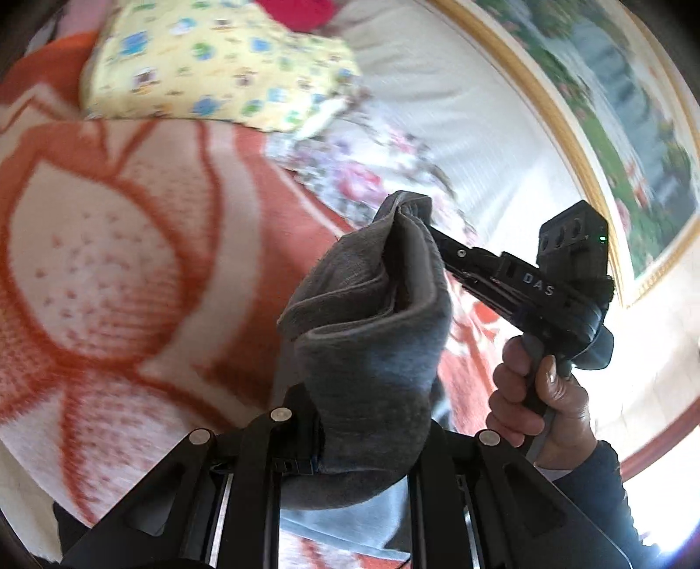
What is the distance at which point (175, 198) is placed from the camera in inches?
8.45

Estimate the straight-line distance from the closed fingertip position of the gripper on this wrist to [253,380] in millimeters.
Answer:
96

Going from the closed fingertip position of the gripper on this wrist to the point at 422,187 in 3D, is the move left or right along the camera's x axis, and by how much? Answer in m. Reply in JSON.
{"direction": "right", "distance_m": 0.148}

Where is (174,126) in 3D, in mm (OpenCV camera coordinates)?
(-191, -189, 216)

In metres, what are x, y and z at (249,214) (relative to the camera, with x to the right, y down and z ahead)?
(-0.105, -0.087, 0.275)

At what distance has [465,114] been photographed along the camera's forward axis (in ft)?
1.469

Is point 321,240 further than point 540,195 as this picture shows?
No

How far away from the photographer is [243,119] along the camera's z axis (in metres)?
0.282

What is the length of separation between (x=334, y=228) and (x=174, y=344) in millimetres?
273

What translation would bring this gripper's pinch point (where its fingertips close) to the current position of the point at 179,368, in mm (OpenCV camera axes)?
(-111, 15, 22)

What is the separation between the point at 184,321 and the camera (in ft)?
0.565

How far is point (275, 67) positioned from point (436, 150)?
395 millimetres

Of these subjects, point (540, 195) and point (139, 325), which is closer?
point (139, 325)

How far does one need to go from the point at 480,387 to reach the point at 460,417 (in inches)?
5.73

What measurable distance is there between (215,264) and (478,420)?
48.7 cm

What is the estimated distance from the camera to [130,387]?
121 millimetres

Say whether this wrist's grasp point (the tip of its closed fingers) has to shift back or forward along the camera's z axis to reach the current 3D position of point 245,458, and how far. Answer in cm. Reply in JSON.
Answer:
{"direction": "back", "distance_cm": 7.0}

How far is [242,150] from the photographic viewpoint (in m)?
0.306

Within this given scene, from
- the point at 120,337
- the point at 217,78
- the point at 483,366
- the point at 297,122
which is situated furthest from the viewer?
the point at 483,366

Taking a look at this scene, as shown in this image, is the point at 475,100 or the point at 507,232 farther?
the point at 507,232

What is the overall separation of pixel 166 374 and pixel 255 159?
0.297m

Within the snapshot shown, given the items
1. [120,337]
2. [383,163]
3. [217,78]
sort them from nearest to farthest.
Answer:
[120,337], [217,78], [383,163]

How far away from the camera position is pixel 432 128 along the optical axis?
1.603ft

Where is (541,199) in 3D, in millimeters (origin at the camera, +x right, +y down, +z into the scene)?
(483, -233, 504)

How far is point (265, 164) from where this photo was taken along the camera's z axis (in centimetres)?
33.4

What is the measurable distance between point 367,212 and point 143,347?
1.243 feet

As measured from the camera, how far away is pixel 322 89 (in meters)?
0.347
